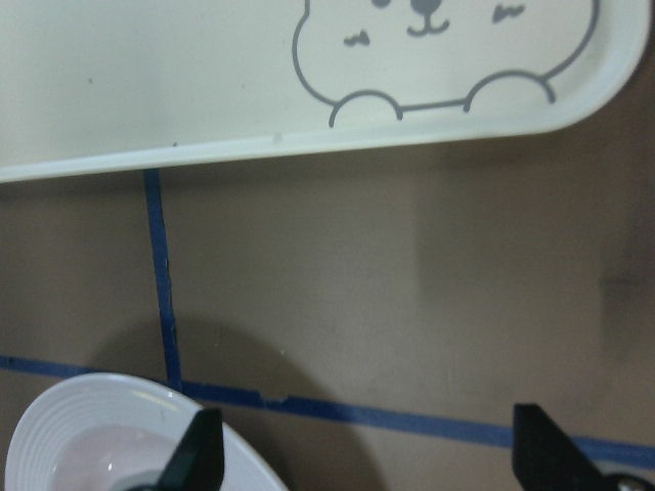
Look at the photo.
Query: If you cut the photo in half but wanted to keep the part of the plate at (100,432), which half would you throw away, right or left?
1) left 2) right
Result: 2)
Query: If the gripper is at the image centre, which way, right or left, must it move in the image to reach the plate at (100,432)?
1) right 2) left
Result: 2)
